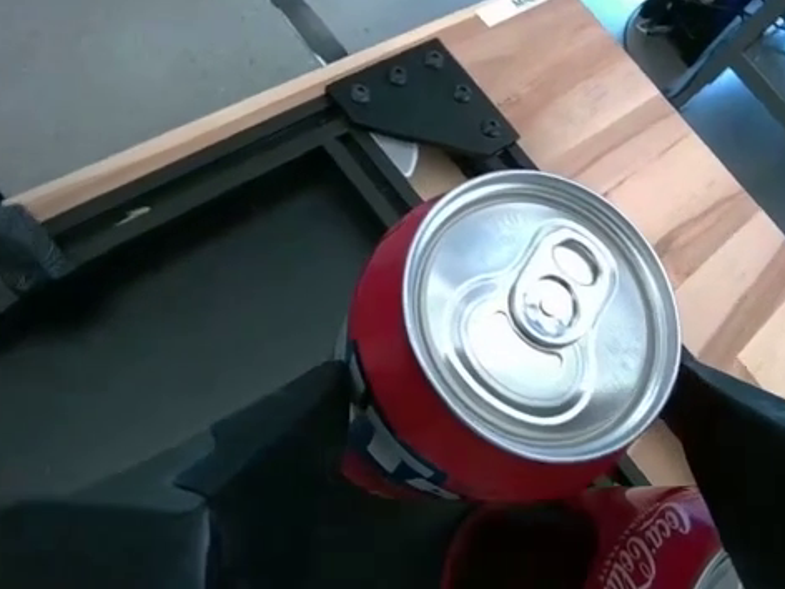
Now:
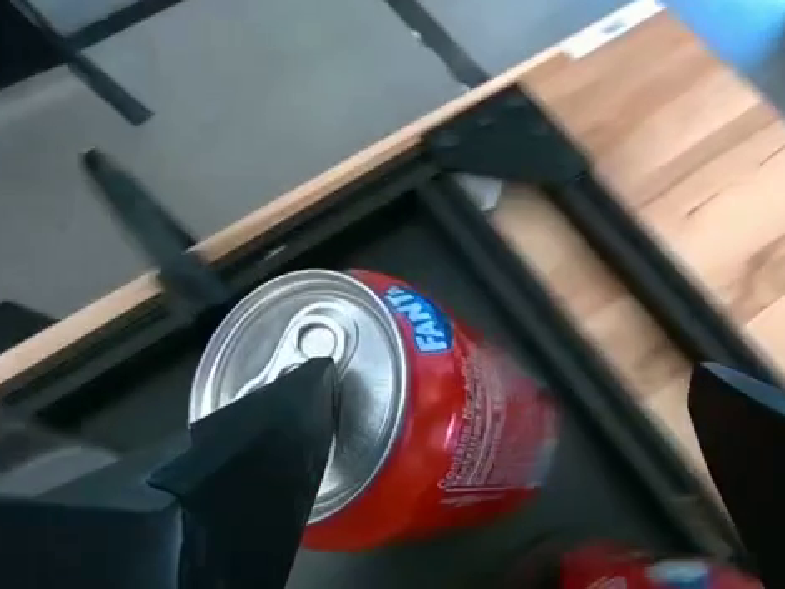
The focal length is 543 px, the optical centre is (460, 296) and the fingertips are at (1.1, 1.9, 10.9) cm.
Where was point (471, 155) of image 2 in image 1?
[387, 114]
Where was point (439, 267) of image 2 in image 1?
[349, 240]
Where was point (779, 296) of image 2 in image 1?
[682, 281]
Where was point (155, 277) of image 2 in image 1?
out of view
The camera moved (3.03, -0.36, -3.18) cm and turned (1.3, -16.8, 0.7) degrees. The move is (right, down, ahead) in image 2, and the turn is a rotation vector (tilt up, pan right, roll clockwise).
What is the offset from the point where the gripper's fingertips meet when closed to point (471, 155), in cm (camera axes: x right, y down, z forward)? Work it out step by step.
Match in image 1: (387, 114)
Lens distortion: small
Corrected for the turn = (387, 114) rotated by (-1.3, 16.8, -0.7) degrees = (545, 127)
Shift in x = 545 - 471 = 74 px
Pixels from centre = 545 - 460 = 85 px
Depth = (focal length * move right - pixels from centre * move ahead) / shift = (543 * 3.03 - 85 * (-3.18)) / 74 = (1645.29 - (-270.3)) / 74 = 1915.59 / 74 = 25.9 cm
Right of the camera = (x - centre x) * depth / focal length = (471 - 460) * 25.9 / 543 = 0.5 cm
Down from the camera = (y - centre y) * depth / focal length = (155 - 296) * 25.9 / 543 = -6.7 cm
From the fingertips = (right, down, depth) - fingertips = (0.5, -6.7, 25.9) - (1.1, 1.9, 10.9) = (-0.6, -8.6, 15.0) cm
Would the fingertips close on that exact spot? no
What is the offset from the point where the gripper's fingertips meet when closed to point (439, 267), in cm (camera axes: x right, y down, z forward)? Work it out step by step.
Match in image 1: (349, 240)
Lens distortion: small
Corrected for the turn = (349, 240) rotated by (-1.3, 16.8, -0.7) degrees = (509, 254)
Shift in x = 509 - 439 = 70 px
Pixels from centre = 509 - 460 = 49 px
Depth = (focal length * move right - pixels from centre * move ahead) / shift = (543 * 3.03 - 49 * (-3.18)) / 70 = (1645.29 - (-155.82)) / 70 = 1801.11 / 70 = 25.7 cm
Right of the camera = (x - centre x) * depth / focal length = (439 - 460) * 25.7 / 543 = -1.0 cm
Down from the camera = (y - centre y) * depth / focal length = (267 - 296) * 25.7 / 543 = -1.4 cm
From the fingertips = (right, down, depth) - fingertips = (-1.0, -1.4, 25.7) - (1.1, 1.9, 10.9) = (-2.1, -3.3, 14.8) cm
Would the fingertips close on that exact spot? no
